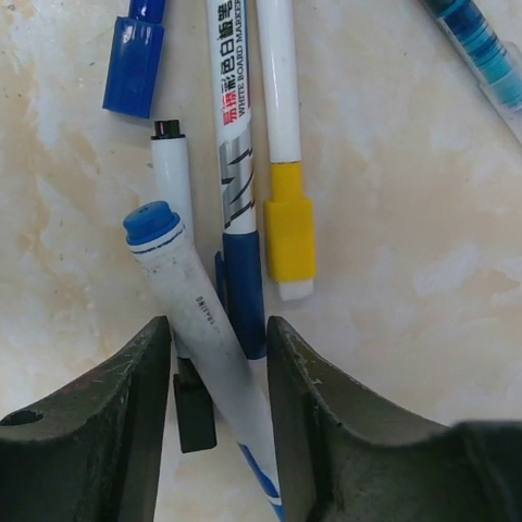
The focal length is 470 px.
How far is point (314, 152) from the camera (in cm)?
14.4
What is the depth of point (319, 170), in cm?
14.6
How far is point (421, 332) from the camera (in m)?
0.170
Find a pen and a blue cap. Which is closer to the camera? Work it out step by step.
Pen: at (510, 86), depth ≈ 14.0 cm
Blue cap: at (133, 59), depth ≈ 11.7 cm
Compare the depths: 11.7 < 14.0
Closer: blue cap
